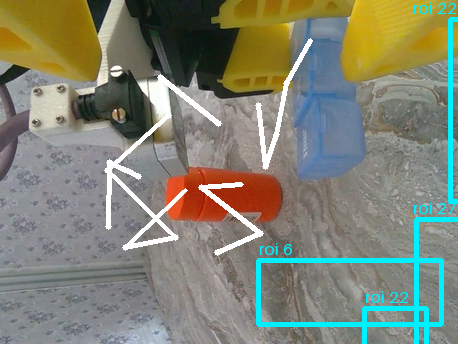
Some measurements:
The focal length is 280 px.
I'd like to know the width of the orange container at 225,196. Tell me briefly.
About 50 mm, judging by the image.
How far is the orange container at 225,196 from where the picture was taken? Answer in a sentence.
It's roughly 260 mm from the lens.
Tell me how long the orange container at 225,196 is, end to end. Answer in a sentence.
I'd put the orange container at 225,196 at 119 mm.
